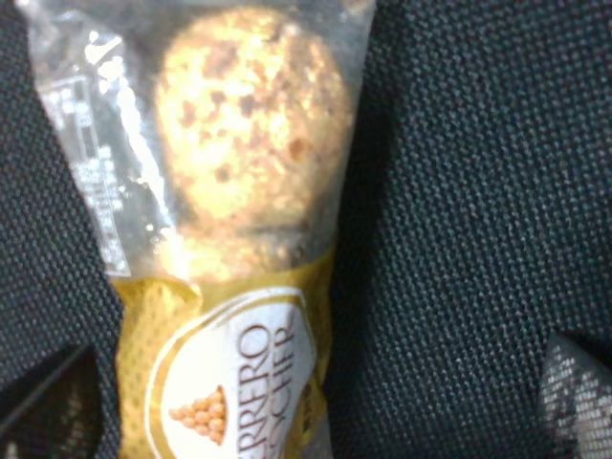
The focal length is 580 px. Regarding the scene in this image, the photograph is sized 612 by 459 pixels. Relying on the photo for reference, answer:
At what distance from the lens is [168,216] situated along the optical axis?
0.281ft

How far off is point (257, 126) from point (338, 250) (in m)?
0.043

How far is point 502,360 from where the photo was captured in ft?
0.417

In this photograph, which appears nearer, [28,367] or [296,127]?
[296,127]

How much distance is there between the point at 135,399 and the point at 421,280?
0.205 feet

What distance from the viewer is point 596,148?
0.374 ft

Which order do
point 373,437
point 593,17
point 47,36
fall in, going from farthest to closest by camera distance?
point 373,437 → point 593,17 → point 47,36

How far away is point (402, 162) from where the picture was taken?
4.60 inches

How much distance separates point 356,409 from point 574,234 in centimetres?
6.0

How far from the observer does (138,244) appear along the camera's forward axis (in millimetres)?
86

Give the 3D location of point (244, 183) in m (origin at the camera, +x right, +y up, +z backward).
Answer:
(-0.010, 0.007, -0.087)

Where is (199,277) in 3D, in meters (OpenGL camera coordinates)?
(-0.016, -0.007, -0.086)

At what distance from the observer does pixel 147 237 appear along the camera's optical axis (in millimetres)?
86

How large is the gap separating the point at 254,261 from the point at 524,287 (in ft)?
0.209

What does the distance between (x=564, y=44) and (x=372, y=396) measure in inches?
3.24

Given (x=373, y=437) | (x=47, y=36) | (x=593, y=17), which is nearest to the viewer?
(x=47, y=36)

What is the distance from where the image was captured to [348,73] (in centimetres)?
9.6

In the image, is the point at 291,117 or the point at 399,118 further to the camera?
the point at 399,118

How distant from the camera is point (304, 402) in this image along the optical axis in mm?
109

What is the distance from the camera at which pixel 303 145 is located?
0.090m

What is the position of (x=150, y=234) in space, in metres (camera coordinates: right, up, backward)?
(-0.023, -0.001, -0.086)

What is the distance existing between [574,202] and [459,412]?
52mm
